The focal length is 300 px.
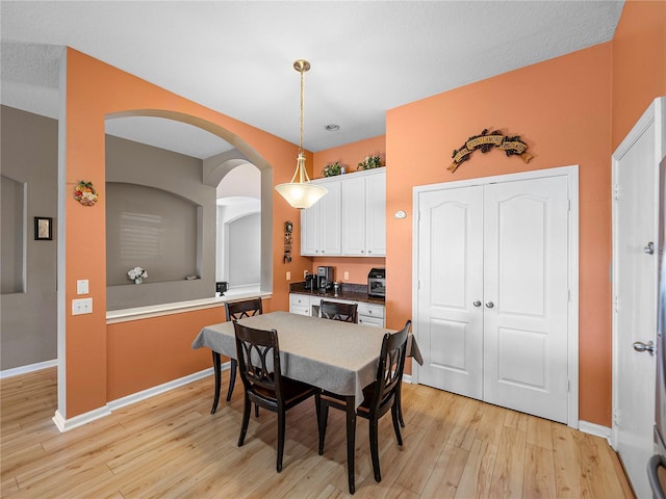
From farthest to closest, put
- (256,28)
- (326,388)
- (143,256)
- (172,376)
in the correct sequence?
(143,256) > (172,376) > (256,28) > (326,388)

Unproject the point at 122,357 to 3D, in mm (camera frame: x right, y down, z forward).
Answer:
(-1895, 968, 2686)

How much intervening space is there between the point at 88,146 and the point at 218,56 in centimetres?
127

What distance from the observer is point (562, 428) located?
234cm

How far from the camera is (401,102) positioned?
3.18 m

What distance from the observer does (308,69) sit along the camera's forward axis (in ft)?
8.39

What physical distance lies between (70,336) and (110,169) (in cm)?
270

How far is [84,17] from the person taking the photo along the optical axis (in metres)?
2.03

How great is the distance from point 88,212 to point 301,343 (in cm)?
203

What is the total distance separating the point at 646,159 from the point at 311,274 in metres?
3.64

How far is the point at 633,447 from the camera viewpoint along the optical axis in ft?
5.73

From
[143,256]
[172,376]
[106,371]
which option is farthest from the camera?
[143,256]

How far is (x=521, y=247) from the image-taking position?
256 centimetres

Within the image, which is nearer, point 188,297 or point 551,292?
point 551,292

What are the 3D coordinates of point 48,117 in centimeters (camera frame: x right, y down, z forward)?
(-338, -156, 355)

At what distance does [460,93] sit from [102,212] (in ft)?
11.2

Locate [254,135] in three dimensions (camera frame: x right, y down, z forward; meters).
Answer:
(-0.99, -1.43, 3.76)

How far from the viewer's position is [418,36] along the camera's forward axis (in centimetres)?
221

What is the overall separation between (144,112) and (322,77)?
5.59 ft

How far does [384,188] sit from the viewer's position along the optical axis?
3.62m

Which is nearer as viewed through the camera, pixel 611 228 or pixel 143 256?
pixel 611 228

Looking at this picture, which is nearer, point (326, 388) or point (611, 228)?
point (326, 388)

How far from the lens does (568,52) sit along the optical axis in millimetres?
2377
